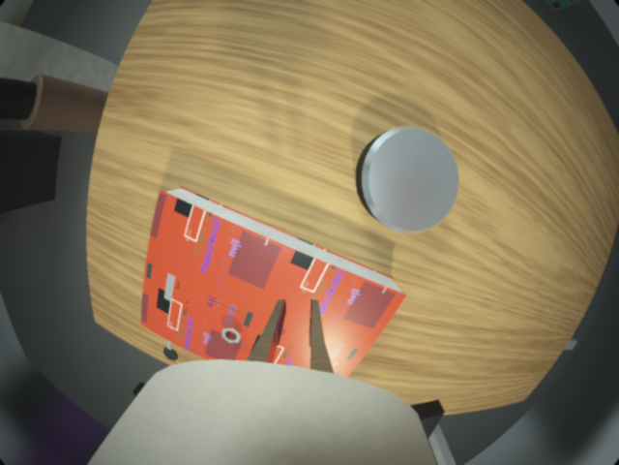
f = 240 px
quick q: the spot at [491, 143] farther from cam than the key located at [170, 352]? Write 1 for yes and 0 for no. 0
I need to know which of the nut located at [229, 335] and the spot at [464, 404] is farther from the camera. Ranking the nut located at [229, 335] and the spot at [464, 404] by depth, the farther comes out as the spot at [464, 404].
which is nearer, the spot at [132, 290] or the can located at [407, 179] Between the spot at [132, 290] and the can located at [407, 179], the one more in the foreground is the can located at [407, 179].
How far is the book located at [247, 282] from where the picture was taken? The book located at [247, 282] has a depth from the camera of 18.1 cm.
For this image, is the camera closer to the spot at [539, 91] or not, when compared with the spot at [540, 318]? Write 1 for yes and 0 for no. 1
